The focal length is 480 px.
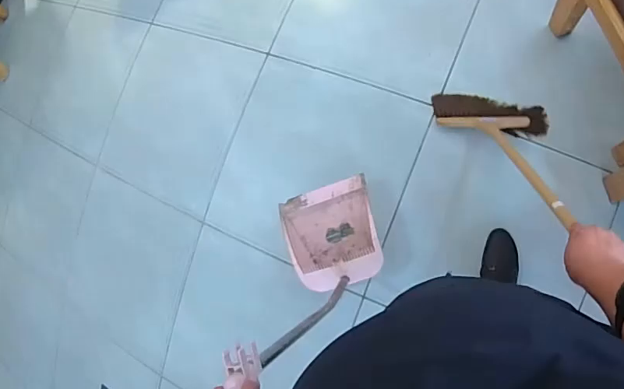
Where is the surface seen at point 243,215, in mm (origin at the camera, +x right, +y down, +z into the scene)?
(-231, 67, 1586)

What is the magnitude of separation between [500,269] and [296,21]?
41.21 inches

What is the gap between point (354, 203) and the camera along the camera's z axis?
1298 millimetres

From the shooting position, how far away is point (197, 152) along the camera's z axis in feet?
5.428

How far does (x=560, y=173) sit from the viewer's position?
122.9 centimetres

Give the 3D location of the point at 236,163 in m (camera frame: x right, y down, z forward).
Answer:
(-0.255, -0.101, 1.594)

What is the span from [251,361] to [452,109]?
3.313 feet

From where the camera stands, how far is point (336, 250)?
1.330 m

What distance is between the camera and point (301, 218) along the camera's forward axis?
1332 mm

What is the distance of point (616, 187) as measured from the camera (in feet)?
3.697

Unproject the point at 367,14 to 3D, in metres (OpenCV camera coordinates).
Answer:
(0.160, -0.586, 1.479)

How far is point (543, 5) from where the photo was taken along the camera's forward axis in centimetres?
129.3

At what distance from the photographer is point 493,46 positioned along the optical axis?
52.76 inches

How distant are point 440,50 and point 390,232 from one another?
58.2 cm

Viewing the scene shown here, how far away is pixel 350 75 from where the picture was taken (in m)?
1.476
